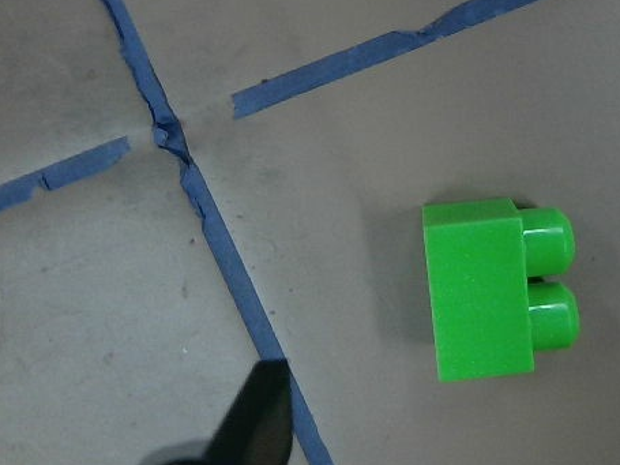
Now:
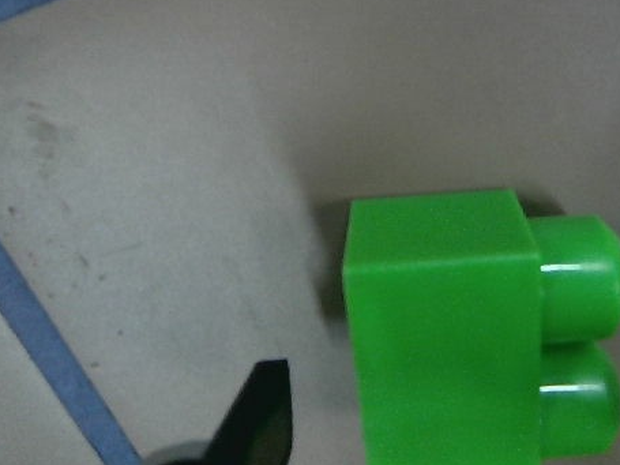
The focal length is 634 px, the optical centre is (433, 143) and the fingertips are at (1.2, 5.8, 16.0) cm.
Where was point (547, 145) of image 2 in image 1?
[526, 171]
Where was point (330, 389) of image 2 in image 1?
[407, 325]
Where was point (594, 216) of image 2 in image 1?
[554, 208]
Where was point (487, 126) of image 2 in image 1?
[493, 162]
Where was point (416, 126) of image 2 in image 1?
[456, 163]
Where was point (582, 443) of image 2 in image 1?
[557, 340]
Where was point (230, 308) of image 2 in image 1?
[351, 269]
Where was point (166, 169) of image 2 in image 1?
[323, 191]
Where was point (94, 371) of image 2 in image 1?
[272, 316]
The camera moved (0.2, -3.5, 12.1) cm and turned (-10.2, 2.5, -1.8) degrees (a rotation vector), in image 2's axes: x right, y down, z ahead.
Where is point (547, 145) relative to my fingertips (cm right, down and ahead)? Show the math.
Same point in image 1: (526, 171)
Lens distortion: small
Corrected for the turn = (526, 171) rotated by (10.2, -2.5, 1.8) degrees = (499, 60)
Shift in y = 60 − 145 = -85 px
Pixels from centre = 60 − 143 = -83 px
Depth = (focal length × move down − pixels from centre × move ahead) / shift = (634 × (-3.5) − (-83) × 12.1) / (-85) = (-2219 − (-1004.3)) / (-85) = -1214.7 / (-85) = 14.3 cm
Right of the camera = (x − centre x) × depth / focal length = (547 − 433) × 14.3 / 634 = 2.6 cm
Down from the camera = (y − centre y) × depth / focal length = (145 − 143) × 14.3 / 634 = 0.0 cm
Offset = (right, down, depth) − fingertips = (2.6, 0.0, 14.3) − (1.2, 5.8, 16.0) = (1.4, -5.8, -1.7) cm
Would closing now pinch that exact spot? no
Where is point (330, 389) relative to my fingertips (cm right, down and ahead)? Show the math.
Same point in image 1: (407, 325)
Lens distortion: small
Corrected for the turn = (407, 325) rotated by (10.2, -2.5, 1.8) degrees = (377, 207)
Shift in y = 207 − 389 = -182 px
Pixels from centre = 207 − 143 = 64 px
Depth = (focal length × move down − pixels from centre × move ahead) / shift = (634 × (-3.5) − 64 × 12.1) / (-182) = (-2219 − 774.4) / (-182) = -2993.4 / (-182) = 16.4 cm
Right of the camera = (x − centre x) × depth / focal length = (330 − 433) × 16.4 / 634 = -2.7 cm
Down from the camera = (y − centre y) × depth / focal length = (389 − 143) × 16.4 / 634 = 6.4 cm
Offset = (right, down, depth) − fingertips = (-2.7, 6.4, 16.4) − (1.2, 5.8, 16.0) = (-3.9, 0.6, 0.4) cm
Would closing now pinch that exact spot? maybe
